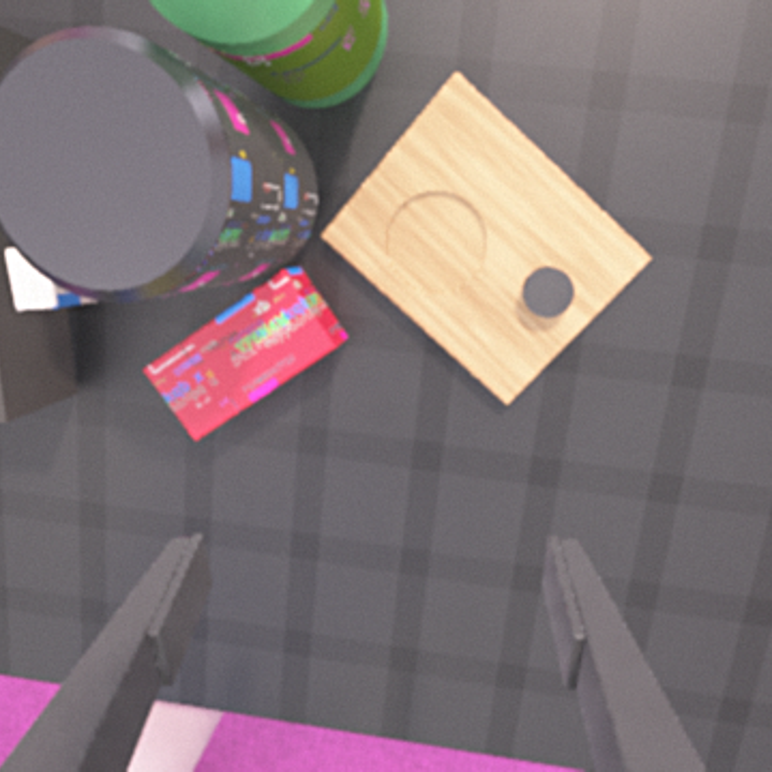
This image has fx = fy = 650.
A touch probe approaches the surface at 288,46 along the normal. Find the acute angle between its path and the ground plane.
0°.
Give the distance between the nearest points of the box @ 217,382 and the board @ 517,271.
18 mm.
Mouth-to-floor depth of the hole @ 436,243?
3 mm.
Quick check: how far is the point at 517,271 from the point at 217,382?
135 mm.
